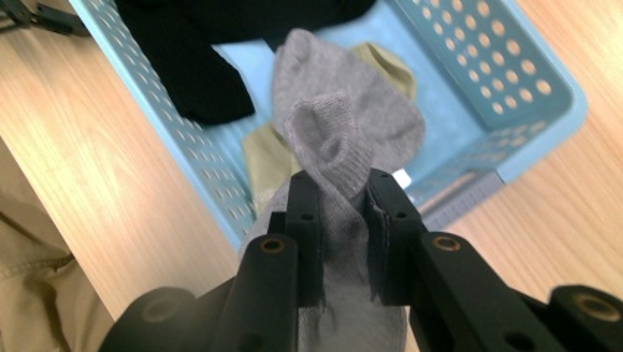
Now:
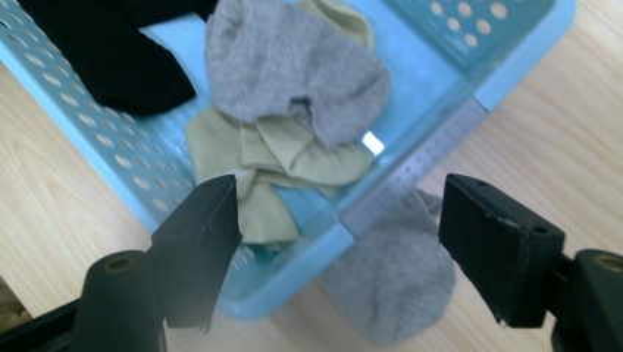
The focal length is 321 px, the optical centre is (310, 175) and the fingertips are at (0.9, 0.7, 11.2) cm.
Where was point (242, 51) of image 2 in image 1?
[306, 87]
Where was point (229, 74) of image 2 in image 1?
[292, 104]
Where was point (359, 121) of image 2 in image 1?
[394, 161]
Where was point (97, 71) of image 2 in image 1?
[178, 83]
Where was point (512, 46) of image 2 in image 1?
[533, 133]
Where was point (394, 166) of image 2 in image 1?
[425, 213]
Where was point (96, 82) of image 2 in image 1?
[180, 96]
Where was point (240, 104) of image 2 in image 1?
[296, 132]
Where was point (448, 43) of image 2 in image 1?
[478, 103]
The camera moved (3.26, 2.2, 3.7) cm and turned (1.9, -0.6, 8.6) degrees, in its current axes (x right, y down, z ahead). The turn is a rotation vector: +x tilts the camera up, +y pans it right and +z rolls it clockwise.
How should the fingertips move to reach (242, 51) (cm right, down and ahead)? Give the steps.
Match in image 1: (306, 87)
Lens distortion: small
With the camera's turn undone = (306, 87) rotated by (-1.9, 0.6, -8.6) degrees = (297, 100)
Shift in x = 297 - 242 = 55 px
Pixels from centre = 297 - 310 = -13 px
Depth = (focal length * move right - pixels from centre * move ahead) / shift = (321 * 3.26 - (-13) * 3.7) / 55 = (1046.46 - (-48.1)) / 55 = 1094.56 / 55 = 19.9 cm
Right of the camera = (x - centre x) * depth / focal length = (242 - 310) * 19.9 / 321 = -4.2 cm
Down from the camera = (y - centre y) * depth / focal length = (51 - 175) * 19.9 / 321 = -7.7 cm
Offset = (right, down, depth) - fingertips = (-4.2, -7.7, 19.9) - (0.9, 0.7, 11.2) = (-5.1, -8.4, 8.7) cm
Between the fingers? no
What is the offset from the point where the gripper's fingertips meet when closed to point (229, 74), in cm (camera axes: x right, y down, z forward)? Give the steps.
Match in image 1: (292, 104)
Lens distortion: small
With the camera's turn undone = (292, 104) rotated by (-1.9, 0.6, -8.6) degrees = (286, 118)
Shift in x = 286 - 229 = 57 px
Pixels from centre = 286 - 310 = -24 px
Depth = (focal length * move right - pixels from centre * move ahead) / shift = (321 * 3.26 - (-24) * 3.7) / 57 = (1046.46 - (-88.8)) / 57 = 1135.26 / 57 = 19.9 cm
Right of the camera = (x - centre x) * depth / focal length = (229 - 310) * 19.9 / 321 = -5.0 cm
Down from the camera = (y - centre y) * depth / focal length = (74 - 175) * 19.9 / 321 = -6.3 cm
Offset = (right, down, depth) - fingertips = (-5.0, -6.3, 19.9) - (0.9, 0.7, 11.2) = (-5.9, -7.0, 8.7) cm
Between the fingers? no
